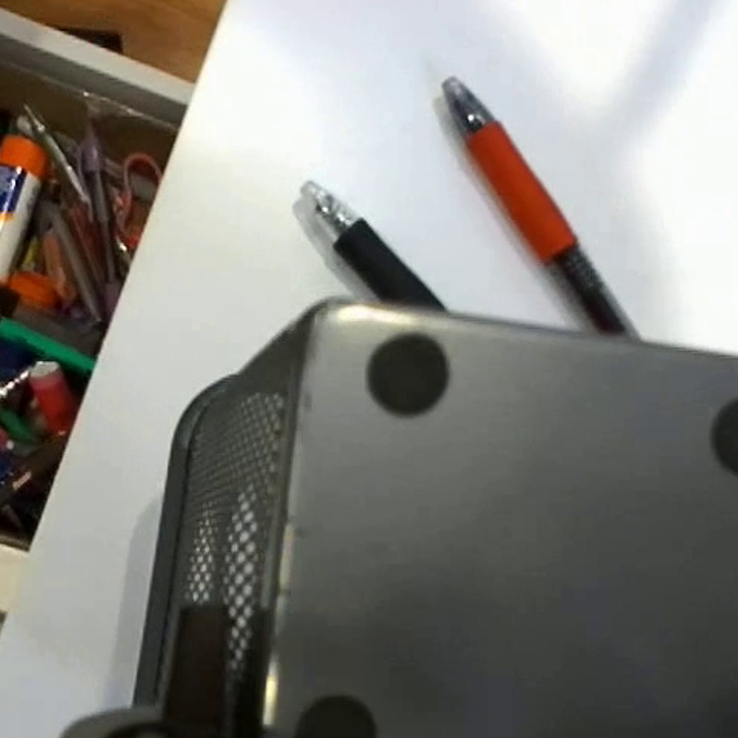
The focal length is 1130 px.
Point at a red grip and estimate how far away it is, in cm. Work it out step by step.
Position in the image: (521, 194)
Endpoints: (480, 131), (561, 253)
Size in pixels = √((561 - 480)² + (253 - 131)²) = 146 px
True size ≈ 3.9 cm
Depth = focal length × true size / size in pixels = 1130 × 3.9 / 146 = 30.2 cm
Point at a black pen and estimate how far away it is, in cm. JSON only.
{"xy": [365, 252], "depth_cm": 29.2}
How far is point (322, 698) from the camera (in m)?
0.14
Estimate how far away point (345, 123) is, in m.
0.30
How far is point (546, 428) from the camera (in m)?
0.14
